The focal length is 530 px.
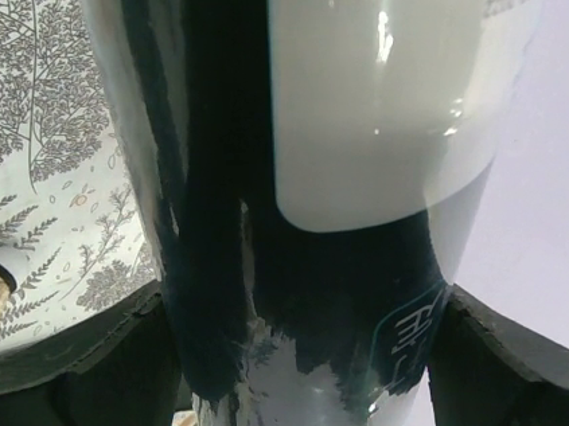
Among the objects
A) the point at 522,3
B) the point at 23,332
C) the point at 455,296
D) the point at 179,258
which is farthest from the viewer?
the point at 23,332

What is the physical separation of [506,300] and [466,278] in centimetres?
5.8

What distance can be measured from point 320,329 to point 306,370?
1.1cm

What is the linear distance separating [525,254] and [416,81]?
2.110 feet

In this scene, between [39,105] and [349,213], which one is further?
[39,105]

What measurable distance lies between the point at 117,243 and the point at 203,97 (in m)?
0.363

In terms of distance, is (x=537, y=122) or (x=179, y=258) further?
(x=537, y=122)

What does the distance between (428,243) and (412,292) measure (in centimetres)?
1.0

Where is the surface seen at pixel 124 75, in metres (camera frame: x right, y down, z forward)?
(-0.020, -0.017, 0.067)

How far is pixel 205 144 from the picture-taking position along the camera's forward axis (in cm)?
6.6

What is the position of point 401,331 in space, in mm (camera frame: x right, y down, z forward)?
(21, 21, 92)

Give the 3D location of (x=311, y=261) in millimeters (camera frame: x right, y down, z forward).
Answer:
(4, 7, 76)

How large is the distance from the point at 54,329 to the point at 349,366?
0.374 m

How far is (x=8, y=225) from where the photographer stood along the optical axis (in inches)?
12.47

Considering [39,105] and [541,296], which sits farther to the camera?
[541,296]

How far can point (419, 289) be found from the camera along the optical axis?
0.088m

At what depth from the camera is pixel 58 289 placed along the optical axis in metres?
0.384

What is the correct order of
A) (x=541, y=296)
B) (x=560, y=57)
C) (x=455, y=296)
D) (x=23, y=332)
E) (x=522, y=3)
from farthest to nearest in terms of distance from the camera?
(x=541, y=296), (x=560, y=57), (x=23, y=332), (x=455, y=296), (x=522, y=3)

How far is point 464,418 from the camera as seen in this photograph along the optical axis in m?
0.102

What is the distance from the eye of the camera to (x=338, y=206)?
0.070 meters

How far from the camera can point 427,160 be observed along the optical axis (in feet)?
0.227

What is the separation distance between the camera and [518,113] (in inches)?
23.57

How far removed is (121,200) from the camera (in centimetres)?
37.9
